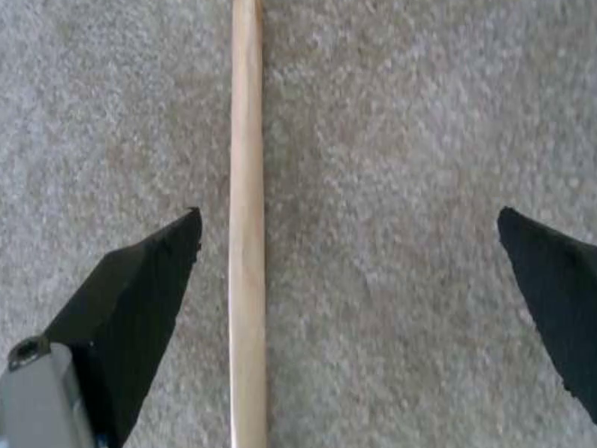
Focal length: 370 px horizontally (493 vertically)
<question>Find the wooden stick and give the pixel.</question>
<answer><248, 254></answer>
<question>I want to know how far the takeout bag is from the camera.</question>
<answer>I can't tell, because I don't see any takeout bag.</answer>
